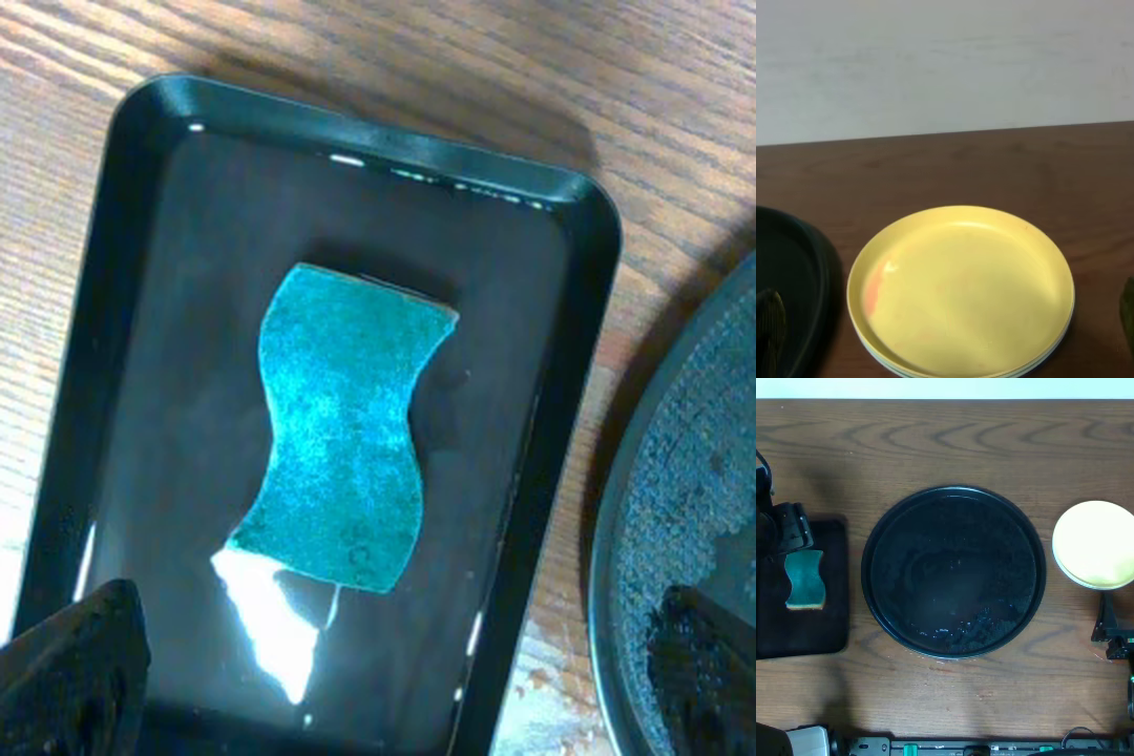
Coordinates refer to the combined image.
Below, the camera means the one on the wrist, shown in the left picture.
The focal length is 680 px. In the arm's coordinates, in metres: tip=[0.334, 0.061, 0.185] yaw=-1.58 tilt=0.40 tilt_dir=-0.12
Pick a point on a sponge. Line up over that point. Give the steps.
Sponge: pixel (343, 429)
Spot straight below the gripper: (375, 443)
Error right in the picture ≈ -0.012 m
Error up in the picture ≈ 0.006 m
Picture right, in the arm's axes = (cos(yaw), sin(yaw)) = (cos(-1.58), sin(-1.58)) = (-0.009, -1.000)
Picture up, in the arm's axes = (-sin(yaw), cos(yaw)) = (1.000, -0.009)
Move = error right × picture right + error up × picture up = -0.012 × (-0.009, -1.000) + 0.006 × (1.000, -0.009) = (0.006, 0.012) m
Target = tip + move = (0.334, 0.061) + (0.006, 0.012) = (0.340, 0.073) m
Distance to move = √(0.006² + 0.012²) = 0.013 m
Already lined up (within 0.02 m)? 0.013 < 0.02, so yes
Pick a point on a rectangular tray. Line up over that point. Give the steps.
Rectangular tray: pixel (143, 315)
Spot straight below the gripper: (375, 443)
Error right in the picture ≈ -0.095 m
Error up in the picture ≈ 0.049 m
Picture right, in the arm's axes = (cos(yaw), sin(yaw)) = (cos(-1.58), sin(-1.58)) = (-0.009, -1.000)
Picture up, in the arm's axes = (-sin(yaw), cos(yaw)) = (1.000, -0.009)
Move = error right × picture right + error up × picture up = -0.095 × (-0.009, -1.000) + 0.049 × (1.000, -0.009) = (0.050, 0.095) m
Target = tip + move = (0.334, 0.061) + (0.050, 0.095) = (0.384, 0.156) m
Distance to move = √(0.050² + 0.095²) = 0.107 m
Already lined up (within 0.02 m)? 0.107 ≥ 0.02, so no
